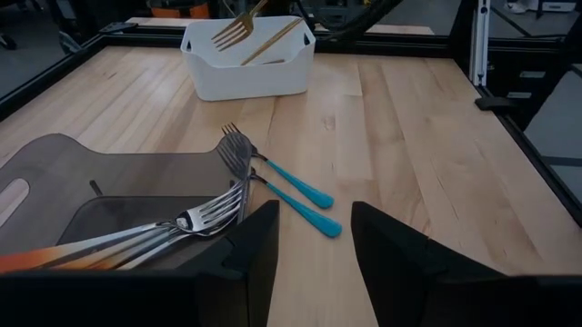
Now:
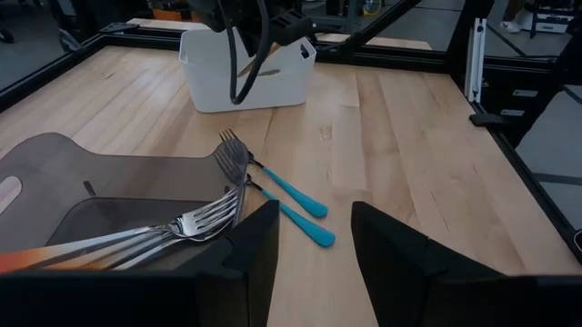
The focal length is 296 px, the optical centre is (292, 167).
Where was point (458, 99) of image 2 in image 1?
[463, 84]
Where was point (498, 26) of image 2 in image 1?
[503, 8]
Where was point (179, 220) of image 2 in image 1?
[186, 215]
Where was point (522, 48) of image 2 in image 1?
[527, 29]
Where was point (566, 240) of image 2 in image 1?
[579, 223]
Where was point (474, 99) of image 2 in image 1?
[479, 83]
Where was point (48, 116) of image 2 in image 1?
[52, 119]
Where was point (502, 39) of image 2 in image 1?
[507, 20]
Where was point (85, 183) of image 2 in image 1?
[91, 182]
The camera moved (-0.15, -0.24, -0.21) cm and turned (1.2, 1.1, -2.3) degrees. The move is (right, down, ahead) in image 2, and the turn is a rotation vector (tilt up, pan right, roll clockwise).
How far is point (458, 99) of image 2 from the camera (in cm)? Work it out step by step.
Match in image 1: (463, 84)
Lens distortion: small
Corrected for the turn = (463, 84) rotated by (-1.2, -1.1, 2.3) degrees = (458, 98)
Disparity in y = 98 - 99 = -1 px, too small to triangulate
Depth ≈ 51.9 cm
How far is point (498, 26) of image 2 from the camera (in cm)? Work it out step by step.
Match in image 1: (503, 8)
Lens distortion: small
Corrected for the turn = (503, 8) rotated by (-1.2, -1.1, 2.3) degrees = (498, 26)
Disparity in x = 498 - 498 = 0 px, too small to triangulate
Depth ≈ 352.6 cm
